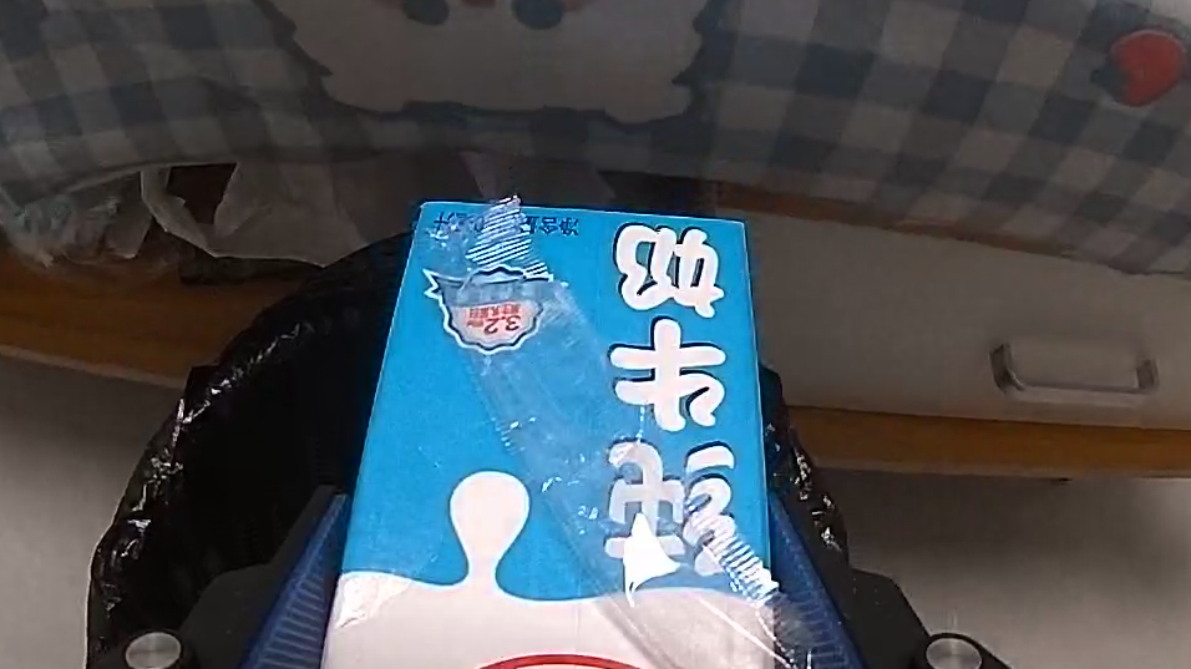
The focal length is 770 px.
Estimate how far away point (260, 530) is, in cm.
32.3
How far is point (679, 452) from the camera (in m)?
0.115
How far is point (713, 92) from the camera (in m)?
0.165
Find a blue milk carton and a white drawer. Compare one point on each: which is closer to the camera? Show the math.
Blue milk carton: at (553, 593), depth ≈ 10.2 cm
White drawer: at (871, 318), depth ≈ 30.5 cm
Compare the depths: 10.2 < 30.5
Closer: blue milk carton
